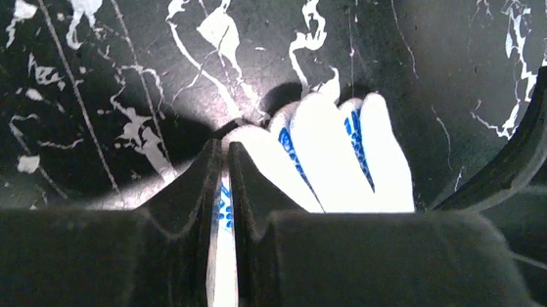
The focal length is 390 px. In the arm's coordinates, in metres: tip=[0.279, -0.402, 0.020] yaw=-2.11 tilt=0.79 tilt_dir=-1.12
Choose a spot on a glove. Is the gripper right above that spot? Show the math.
Glove: pixel (341, 157)
Where the gripper would land: (216, 144)
Error right in the image ~ 0.055 m
Error up in the image ~ -0.012 m
Image right, in the arm's axes = (cos(yaw), sin(yaw)) = (cos(-2.11), sin(-2.11)) = (-0.513, -0.858)
Image up, in the arm's axes = (-sin(yaw), cos(yaw)) = (0.858, -0.513)
Move = error right * image right + error up * image up = 0.055 * (-0.513, -0.858) + (-0.012) * (0.858, -0.513) = (-0.039, -0.041) m
Goal = tip + move = (0.279, -0.402) + (-0.039, -0.041) = (0.240, -0.443) m
Distance to move = sqrt((-0.039)**2 + (-0.041)**2) = 0.057 m
Lined up (within 0.02 m)? 0.057 >= 0.02, so no
